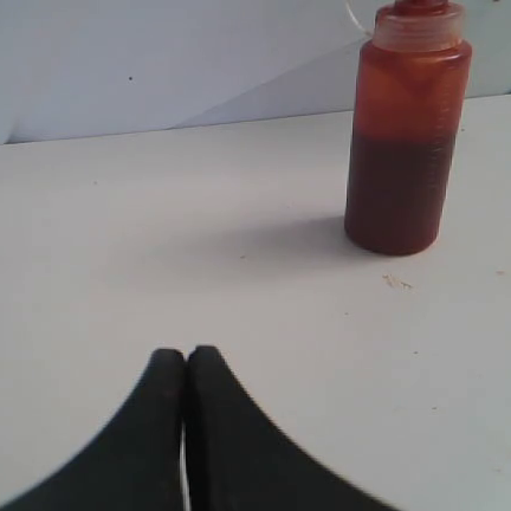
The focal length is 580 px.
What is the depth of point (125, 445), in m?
0.08
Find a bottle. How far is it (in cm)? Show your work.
Position in the image: (406, 134)
Opposite edges: (354, 117), (456, 134)
Apparent span = √((456 − 354)² + (134 − 117)²) = 103 px
True span ≈ 6.6 cm
Depth = focal length × true span / apparent span = 580 × 6.6 / 103 = 37.2 cm
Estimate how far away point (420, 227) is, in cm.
41.9
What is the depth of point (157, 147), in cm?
62.8
